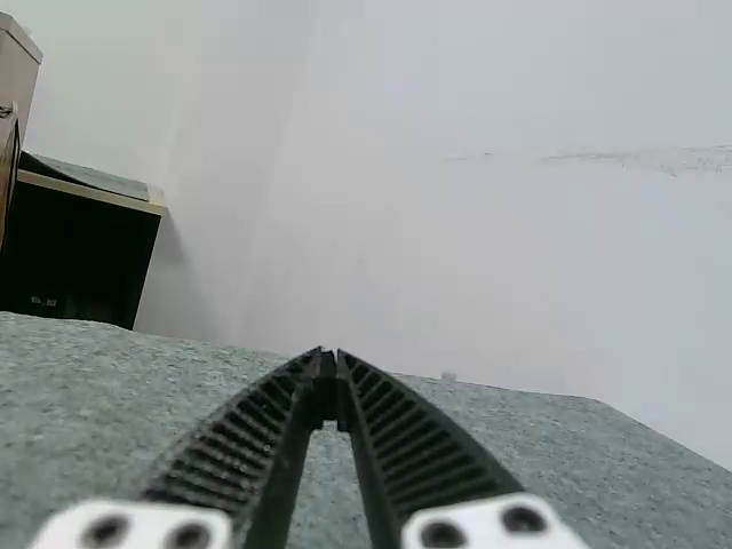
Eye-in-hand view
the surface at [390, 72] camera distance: 0.906 metres.
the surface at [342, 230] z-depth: 0.941 metres.
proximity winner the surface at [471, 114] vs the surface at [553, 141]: The surface at [553, 141].
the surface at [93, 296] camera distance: 1.310 metres.
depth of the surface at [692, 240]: 0.483 metres.
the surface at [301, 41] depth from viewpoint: 1.156 metres.
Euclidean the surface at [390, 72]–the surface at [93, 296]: 0.925 metres.
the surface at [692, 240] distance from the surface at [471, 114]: 0.353 metres.
